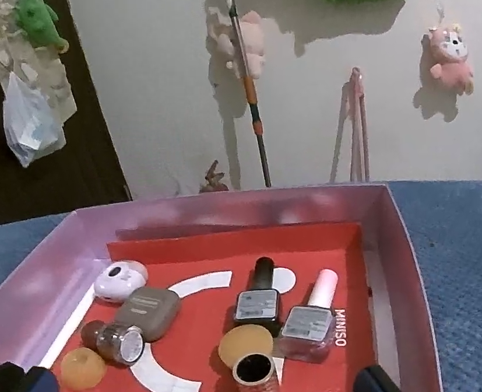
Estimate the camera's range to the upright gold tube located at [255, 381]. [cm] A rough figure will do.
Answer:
~18cm
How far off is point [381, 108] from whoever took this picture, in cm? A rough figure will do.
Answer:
~127cm
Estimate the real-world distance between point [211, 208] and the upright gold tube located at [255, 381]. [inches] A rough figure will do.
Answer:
~7in
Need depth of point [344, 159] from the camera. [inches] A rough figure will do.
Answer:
~55in
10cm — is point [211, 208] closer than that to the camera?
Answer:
no
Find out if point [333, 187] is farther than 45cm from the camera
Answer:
no
